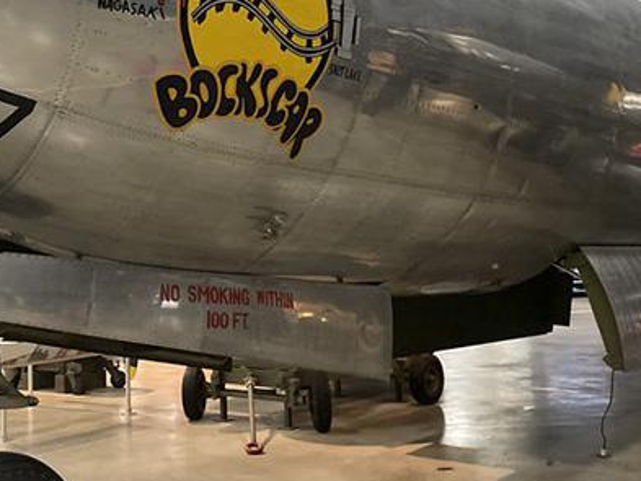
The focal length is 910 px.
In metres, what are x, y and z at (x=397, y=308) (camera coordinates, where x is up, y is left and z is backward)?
(-0.52, -0.58, -7.08)

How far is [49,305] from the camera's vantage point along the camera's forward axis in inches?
155

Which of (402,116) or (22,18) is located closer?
(22,18)

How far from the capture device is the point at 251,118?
3.94 meters

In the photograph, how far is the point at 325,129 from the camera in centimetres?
421

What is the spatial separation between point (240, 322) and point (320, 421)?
5.15 meters

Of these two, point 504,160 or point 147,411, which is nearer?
point 504,160

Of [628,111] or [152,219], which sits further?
[628,111]

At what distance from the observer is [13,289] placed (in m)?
3.88

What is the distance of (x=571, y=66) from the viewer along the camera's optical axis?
576 cm

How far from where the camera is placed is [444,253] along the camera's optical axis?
557 cm

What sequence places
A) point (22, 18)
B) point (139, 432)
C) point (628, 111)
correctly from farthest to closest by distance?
point (139, 432), point (628, 111), point (22, 18)

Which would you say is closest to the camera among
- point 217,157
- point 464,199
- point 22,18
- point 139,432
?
point 22,18

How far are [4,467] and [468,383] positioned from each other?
10.0 m

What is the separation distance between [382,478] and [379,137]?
3.94m

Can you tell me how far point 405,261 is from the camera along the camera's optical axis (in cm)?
536

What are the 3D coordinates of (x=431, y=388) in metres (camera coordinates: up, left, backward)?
(-1.76, -1.31, -11.15)

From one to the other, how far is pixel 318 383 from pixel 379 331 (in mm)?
4458

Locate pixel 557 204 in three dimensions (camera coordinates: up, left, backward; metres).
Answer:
(0.24, -1.54, -6.07)

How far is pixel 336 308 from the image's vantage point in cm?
481

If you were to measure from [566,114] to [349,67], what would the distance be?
2.06 m

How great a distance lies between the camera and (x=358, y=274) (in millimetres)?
5143

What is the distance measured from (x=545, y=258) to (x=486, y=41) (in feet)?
7.14
